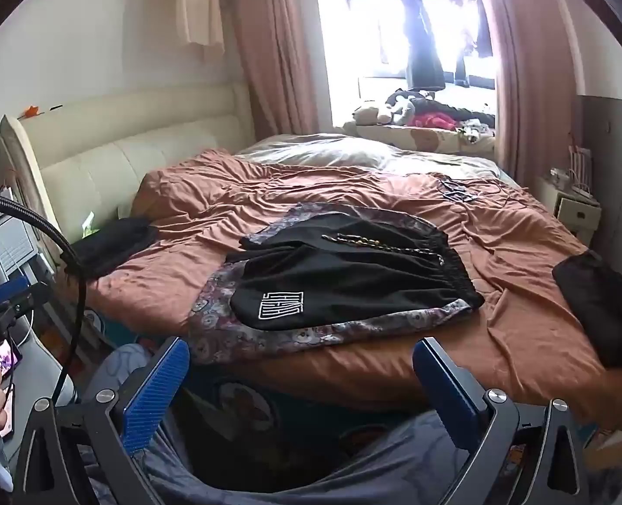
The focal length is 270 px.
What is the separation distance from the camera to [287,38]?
157.3 centimetres

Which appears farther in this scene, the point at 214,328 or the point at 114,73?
the point at 114,73

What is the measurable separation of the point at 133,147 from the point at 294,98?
46.72 inches

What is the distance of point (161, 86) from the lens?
48.38 inches

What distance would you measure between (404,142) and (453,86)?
3.246ft

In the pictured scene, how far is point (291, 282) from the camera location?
416 mm

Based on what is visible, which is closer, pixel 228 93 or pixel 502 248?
pixel 502 248

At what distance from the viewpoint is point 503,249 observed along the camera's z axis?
524 millimetres

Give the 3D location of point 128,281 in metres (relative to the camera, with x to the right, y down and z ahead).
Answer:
(-0.386, 0.056, 0.505)

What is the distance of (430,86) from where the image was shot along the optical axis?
5.813 ft

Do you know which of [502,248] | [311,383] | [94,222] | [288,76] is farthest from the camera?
[288,76]

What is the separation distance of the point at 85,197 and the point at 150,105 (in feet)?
2.123

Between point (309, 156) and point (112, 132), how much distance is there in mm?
981

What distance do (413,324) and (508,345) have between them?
14.6 cm

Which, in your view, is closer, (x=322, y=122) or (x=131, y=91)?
(x=131, y=91)

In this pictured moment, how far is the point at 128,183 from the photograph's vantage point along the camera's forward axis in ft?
3.502

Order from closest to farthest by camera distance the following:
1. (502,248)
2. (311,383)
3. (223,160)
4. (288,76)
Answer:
(311,383) < (502,248) < (223,160) < (288,76)

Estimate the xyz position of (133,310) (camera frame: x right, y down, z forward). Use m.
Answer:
(-0.328, 0.103, 0.440)

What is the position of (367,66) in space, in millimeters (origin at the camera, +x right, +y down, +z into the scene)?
(479, -1552, 1939)

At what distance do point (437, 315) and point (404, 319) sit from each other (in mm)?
46

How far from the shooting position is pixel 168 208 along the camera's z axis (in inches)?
35.67

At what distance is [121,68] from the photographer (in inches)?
37.51

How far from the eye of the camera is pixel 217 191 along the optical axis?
993mm
